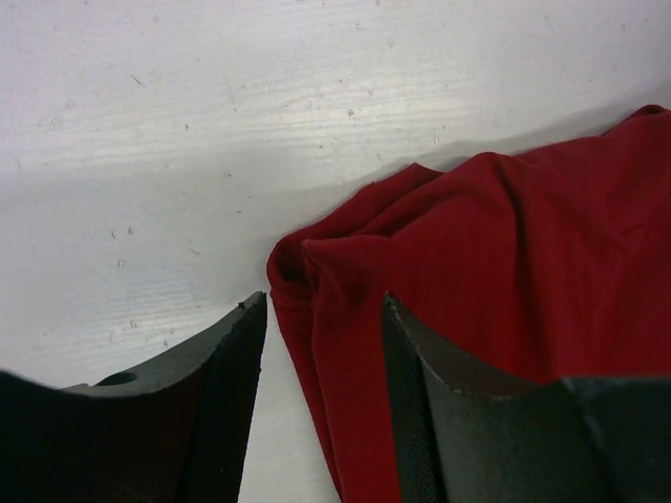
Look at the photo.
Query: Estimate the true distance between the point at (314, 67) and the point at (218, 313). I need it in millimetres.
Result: ~126 mm
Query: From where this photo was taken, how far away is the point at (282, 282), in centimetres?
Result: 19.2 cm.
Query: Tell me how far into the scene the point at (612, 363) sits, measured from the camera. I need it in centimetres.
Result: About 21.7 cm.
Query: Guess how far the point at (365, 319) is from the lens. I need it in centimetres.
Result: That's 18.0 cm.
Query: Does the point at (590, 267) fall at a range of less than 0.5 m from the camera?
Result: Yep.
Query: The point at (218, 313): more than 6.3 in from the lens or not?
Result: Yep.
